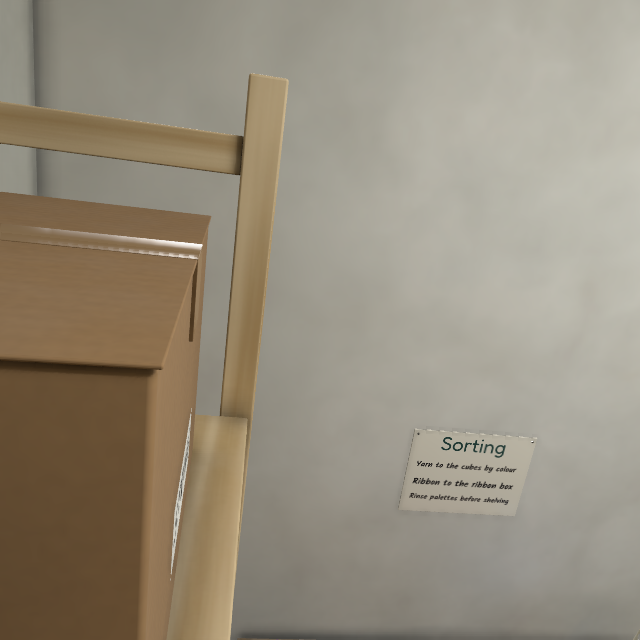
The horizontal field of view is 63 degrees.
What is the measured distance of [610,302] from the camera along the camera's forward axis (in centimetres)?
115.2

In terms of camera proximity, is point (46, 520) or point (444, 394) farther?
point (444, 394)

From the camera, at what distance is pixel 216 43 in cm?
92.6

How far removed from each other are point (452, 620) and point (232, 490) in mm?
1184

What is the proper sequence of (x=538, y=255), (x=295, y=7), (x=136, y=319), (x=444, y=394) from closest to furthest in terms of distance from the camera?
(x=136, y=319)
(x=295, y=7)
(x=538, y=255)
(x=444, y=394)

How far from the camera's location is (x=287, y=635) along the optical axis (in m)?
1.358

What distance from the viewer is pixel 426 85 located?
980 mm

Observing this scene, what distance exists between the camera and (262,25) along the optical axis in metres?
0.924

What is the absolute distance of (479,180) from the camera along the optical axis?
104.3 centimetres

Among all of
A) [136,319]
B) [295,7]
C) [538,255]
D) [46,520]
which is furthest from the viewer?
[538,255]

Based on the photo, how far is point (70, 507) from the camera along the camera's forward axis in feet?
0.552

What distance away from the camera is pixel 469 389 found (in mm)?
1186

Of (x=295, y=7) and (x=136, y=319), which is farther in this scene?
(x=295, y=7)

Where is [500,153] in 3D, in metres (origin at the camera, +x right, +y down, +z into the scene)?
(0.355, -0.327, 1.031)

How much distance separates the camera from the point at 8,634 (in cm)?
18.0

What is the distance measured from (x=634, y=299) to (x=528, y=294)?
246 millimetres

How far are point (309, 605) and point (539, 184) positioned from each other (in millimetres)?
1138

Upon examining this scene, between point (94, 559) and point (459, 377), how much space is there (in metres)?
1.072

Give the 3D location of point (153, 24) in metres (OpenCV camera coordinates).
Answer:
(-0.288, -0.512, 0.909)

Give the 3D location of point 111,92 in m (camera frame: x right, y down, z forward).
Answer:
(-0.371, -0.405, 0.935)

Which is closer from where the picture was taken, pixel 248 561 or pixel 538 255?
pixel 538 255

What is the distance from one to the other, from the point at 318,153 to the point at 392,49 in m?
0.226

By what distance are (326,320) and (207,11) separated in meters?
0.607
